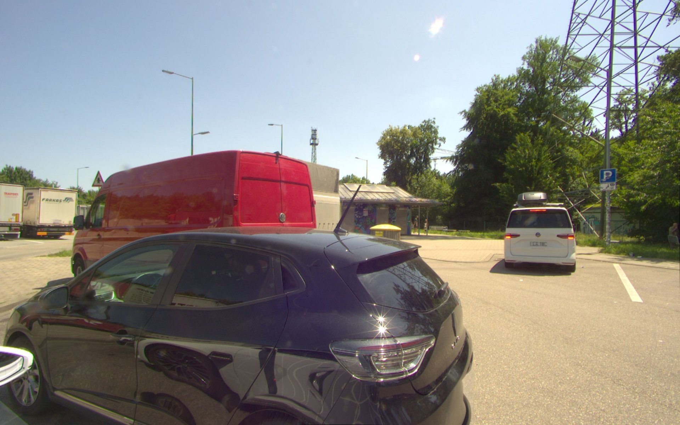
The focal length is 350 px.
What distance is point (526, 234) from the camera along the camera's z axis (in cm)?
1011

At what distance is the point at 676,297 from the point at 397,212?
2363cm

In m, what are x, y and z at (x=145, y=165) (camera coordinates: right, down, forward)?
(-3.68, -0.96, 6.55)

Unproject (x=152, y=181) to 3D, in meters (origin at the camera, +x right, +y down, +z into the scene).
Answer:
(-3.38, -0.65, 6.26)

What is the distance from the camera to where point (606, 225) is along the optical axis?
115 feet

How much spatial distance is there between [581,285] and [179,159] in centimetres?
905

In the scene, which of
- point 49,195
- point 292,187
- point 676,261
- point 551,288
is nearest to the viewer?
point 292,187

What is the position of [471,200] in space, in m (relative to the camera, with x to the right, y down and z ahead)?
(19.69, -2.63, 52.42)

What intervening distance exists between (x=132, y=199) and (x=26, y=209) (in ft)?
88.1

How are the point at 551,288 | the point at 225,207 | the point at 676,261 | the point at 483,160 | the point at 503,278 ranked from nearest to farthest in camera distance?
the point at 225,207 < the point at 551,288 < the point at 503,278 < the point at 676,261 < the point at 483,160

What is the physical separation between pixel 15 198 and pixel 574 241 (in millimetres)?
33832

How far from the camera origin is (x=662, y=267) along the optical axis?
1098cm

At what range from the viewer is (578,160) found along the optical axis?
157 ft

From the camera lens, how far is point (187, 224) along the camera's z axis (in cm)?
541

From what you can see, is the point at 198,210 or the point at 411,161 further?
the point at 411,161

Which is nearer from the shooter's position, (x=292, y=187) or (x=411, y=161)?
(x=292, y=187)

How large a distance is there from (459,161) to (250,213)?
174 feet

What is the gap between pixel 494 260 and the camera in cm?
1352

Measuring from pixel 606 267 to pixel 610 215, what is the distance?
3019 cm

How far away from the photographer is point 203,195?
209 inches

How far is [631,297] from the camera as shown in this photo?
22.3 ft

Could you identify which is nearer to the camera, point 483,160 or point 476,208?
point 483,160

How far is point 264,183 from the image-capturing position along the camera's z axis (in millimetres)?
5313
